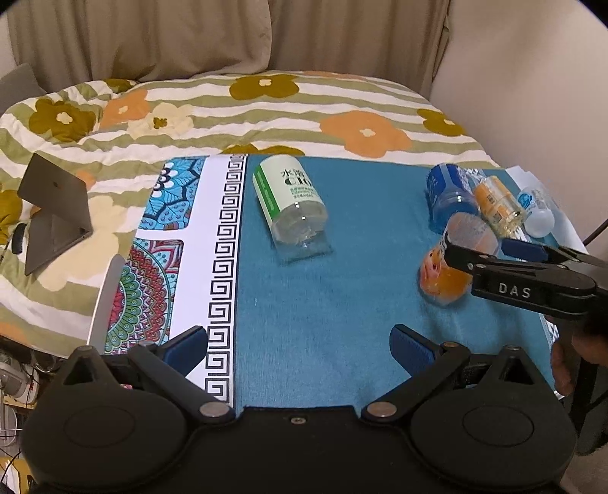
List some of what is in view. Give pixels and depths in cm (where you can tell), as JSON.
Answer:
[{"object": "green-labelled clear cup", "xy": [290, 207]}, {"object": "flowered quilt", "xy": [266, 110], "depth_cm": 83.6}, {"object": "laptop", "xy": [51, 217]}, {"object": "orange cup", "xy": [446, 273]}, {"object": "patterned mat", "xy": [178, 245], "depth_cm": 30.1}]

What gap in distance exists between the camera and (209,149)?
28.43 inches

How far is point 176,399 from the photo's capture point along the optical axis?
6.3cm

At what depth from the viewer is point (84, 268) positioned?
1.524ft

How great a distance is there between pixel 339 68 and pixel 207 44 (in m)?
0.68

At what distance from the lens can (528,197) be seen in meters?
0.36

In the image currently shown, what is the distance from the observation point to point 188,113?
2.739ft

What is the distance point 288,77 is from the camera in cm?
97.3

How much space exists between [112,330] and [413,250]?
13.45 inches

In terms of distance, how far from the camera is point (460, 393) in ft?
0.20

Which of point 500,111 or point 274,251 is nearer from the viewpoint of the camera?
point 274,251

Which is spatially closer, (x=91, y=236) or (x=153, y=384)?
(x=153, y=384)

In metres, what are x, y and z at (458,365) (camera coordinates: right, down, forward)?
(0.052, 0.033, 0.077)

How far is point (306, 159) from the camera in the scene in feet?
1.33

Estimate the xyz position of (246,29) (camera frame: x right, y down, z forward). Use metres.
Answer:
(-0.224, -1.009, 0.896)

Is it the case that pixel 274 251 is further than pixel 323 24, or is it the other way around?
pixel 323 24

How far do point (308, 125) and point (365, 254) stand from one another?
0.64 meters

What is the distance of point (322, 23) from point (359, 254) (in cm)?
133.6
